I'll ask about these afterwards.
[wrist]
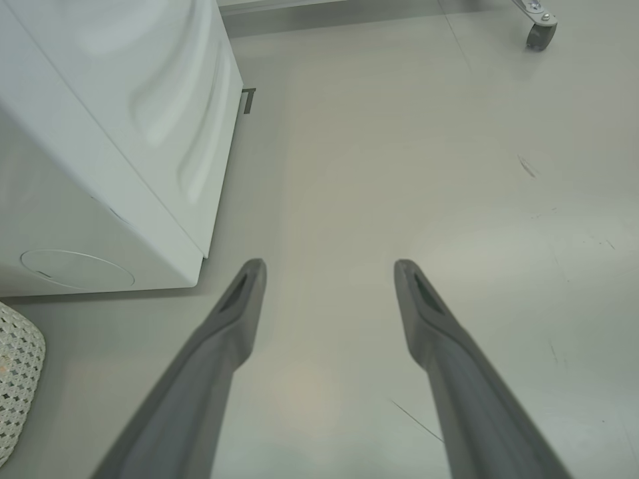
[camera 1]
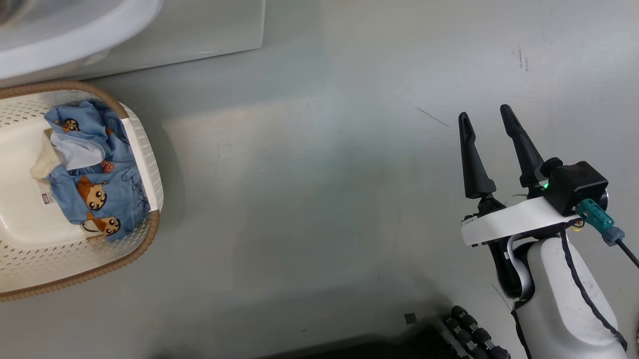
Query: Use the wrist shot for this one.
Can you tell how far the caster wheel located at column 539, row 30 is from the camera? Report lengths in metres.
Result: 0.675
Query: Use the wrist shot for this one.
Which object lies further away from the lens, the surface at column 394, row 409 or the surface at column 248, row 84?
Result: surface at column 248, row 84
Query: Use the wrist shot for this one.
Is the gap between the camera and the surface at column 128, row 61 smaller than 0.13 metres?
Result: No
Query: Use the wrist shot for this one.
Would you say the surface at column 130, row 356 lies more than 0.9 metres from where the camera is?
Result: No
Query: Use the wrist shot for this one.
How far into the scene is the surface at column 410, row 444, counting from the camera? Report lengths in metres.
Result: 0.317
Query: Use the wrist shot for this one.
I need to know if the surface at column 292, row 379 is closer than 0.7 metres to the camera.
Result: Yes
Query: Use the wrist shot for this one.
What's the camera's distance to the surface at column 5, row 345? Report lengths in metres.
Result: 0.345
